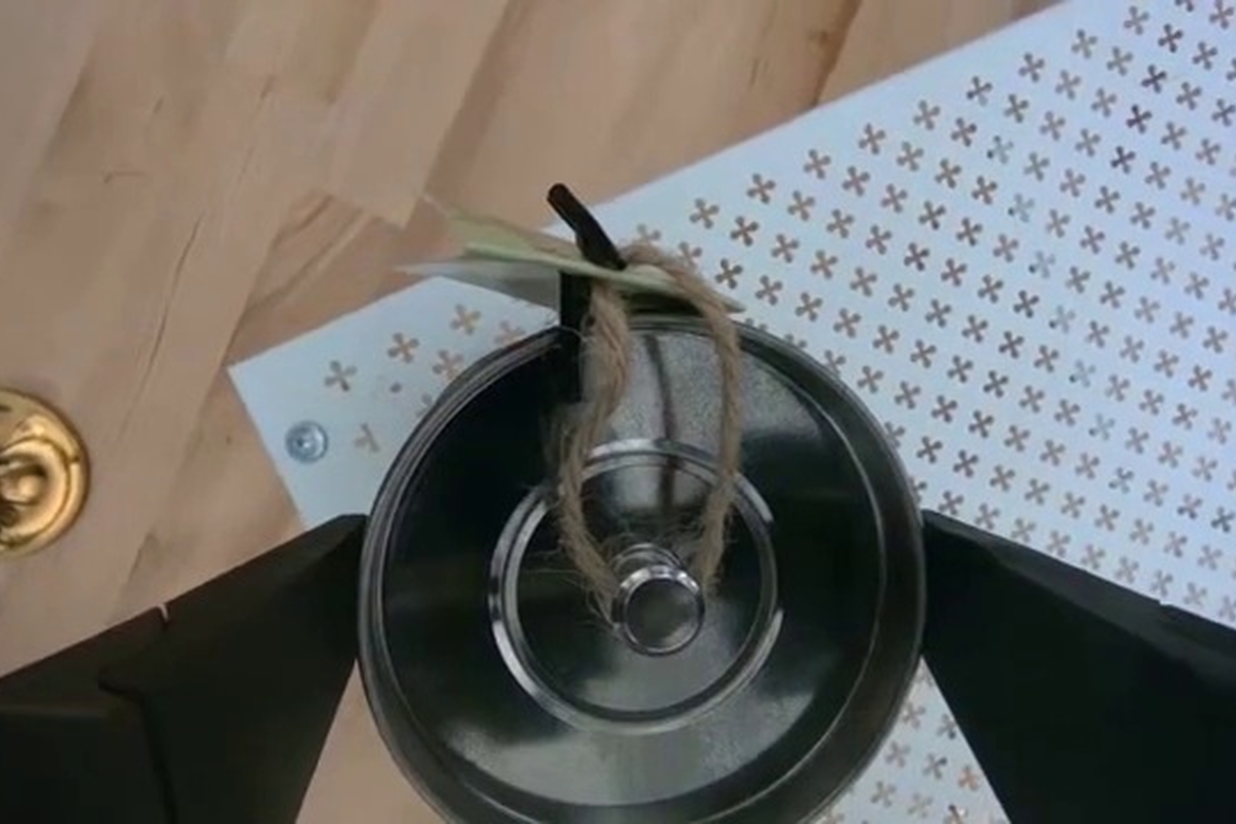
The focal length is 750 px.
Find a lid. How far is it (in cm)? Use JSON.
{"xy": [699, 710], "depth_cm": 9.6}
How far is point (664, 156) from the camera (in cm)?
31.9
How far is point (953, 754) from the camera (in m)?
0.200
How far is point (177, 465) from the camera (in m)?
0.303
